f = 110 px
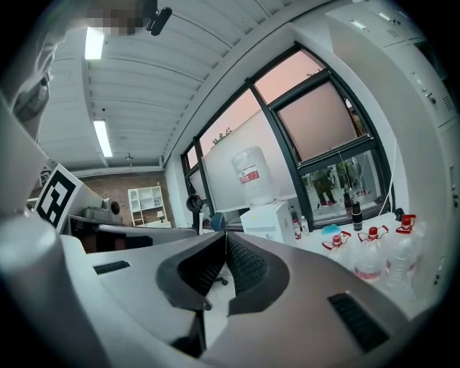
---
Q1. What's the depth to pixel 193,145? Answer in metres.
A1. Roughly 2.76 meters.

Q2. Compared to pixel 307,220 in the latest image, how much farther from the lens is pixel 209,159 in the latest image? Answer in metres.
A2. Roughly 1.28 meters.

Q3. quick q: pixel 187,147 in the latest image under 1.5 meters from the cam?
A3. No.

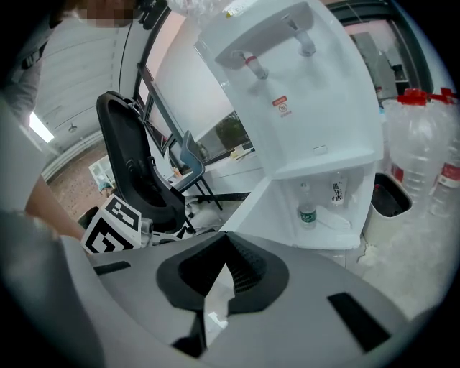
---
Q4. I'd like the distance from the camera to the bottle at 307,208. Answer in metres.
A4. Roughly 0.35 meters.

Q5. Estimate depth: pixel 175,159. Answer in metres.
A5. Roughly 2.08 meters.

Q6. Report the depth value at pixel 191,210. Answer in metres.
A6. Roughly 1.38 meters.

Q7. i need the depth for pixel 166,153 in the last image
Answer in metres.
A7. Roughly 1.23 meters.

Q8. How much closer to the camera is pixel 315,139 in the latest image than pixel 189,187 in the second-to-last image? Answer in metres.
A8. 2.74 meters.

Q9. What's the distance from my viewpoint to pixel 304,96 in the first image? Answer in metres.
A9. Roughly 0.89 meters.

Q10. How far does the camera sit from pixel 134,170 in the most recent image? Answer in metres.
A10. Roughly 0.42 meters.

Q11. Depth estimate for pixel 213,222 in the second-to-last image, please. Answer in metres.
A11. Roughly 1.62 meters.

